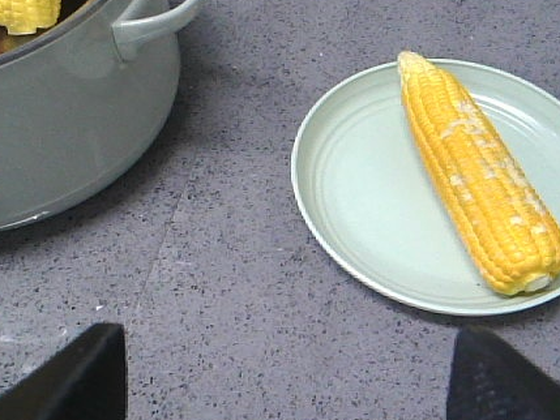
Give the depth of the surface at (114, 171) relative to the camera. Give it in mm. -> 389 mm
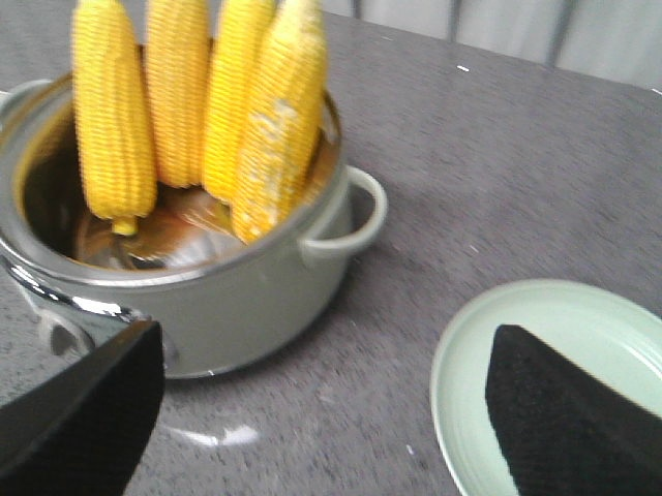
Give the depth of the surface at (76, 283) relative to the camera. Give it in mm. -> 278 mm
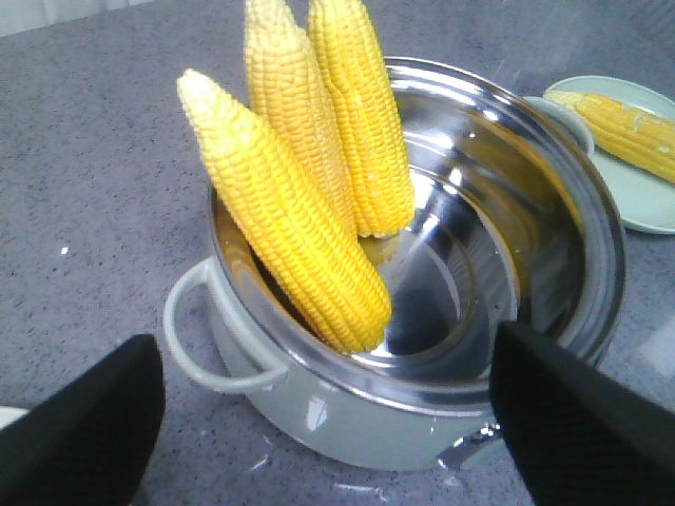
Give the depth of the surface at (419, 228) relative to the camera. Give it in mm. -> 407 mm
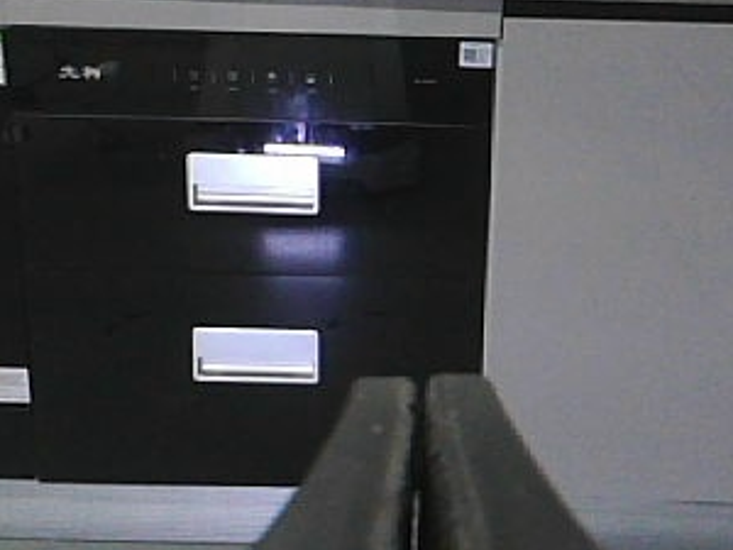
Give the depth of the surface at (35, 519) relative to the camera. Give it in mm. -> 1701 mm
